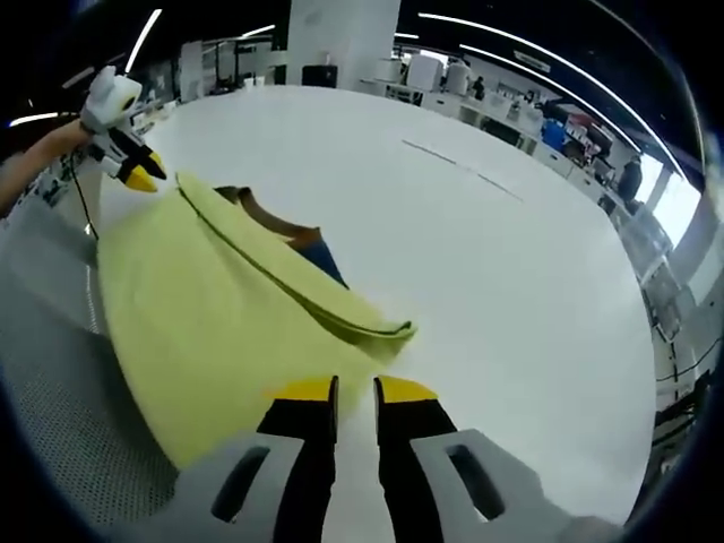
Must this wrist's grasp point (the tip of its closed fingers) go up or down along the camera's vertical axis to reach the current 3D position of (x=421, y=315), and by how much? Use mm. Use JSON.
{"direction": "up", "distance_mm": 21}

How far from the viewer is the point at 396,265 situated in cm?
21.6

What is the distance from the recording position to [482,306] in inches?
7.71

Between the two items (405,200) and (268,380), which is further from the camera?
(405,200)

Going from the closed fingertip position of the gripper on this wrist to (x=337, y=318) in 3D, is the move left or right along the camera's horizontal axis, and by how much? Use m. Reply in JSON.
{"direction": "left", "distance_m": 0.025}

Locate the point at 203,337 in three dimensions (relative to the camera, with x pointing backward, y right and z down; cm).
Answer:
(-14.5, -11.4, 4.8)

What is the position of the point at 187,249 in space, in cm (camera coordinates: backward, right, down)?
(-19.7, -17.2, -2.3)

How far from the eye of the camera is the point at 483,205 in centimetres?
32.0

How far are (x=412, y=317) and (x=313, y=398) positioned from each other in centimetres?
11.7

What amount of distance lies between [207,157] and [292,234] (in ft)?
1.01

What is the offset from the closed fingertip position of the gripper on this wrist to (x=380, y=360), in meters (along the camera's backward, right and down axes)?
(-0.025, 0.004, 0.004)

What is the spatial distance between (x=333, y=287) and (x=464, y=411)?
13.4 cm

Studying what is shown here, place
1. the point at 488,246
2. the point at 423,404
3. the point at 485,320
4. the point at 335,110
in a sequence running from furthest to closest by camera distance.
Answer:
the point at 335,110, the point at 488,246, the point at 485,320, the point at 423,404

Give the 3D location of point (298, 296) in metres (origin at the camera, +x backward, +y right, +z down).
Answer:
(-0.174, -0.044, 0.018)

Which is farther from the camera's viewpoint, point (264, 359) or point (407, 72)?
point (407, 72)

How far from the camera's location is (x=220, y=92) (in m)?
1.03

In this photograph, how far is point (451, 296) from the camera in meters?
0.20

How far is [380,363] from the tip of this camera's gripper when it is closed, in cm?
2.5

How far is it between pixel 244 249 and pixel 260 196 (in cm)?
10.3

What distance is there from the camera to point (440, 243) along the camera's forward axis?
0.804ft

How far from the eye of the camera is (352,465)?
10.8 centimetres

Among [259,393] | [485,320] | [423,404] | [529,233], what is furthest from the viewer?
[529,233]

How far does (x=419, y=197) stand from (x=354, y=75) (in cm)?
284.4

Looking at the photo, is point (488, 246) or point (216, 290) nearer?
point (216, 290)

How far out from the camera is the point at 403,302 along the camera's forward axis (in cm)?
19.1

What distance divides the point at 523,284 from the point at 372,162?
0.29 meters

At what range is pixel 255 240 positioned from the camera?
20.5 centimetres
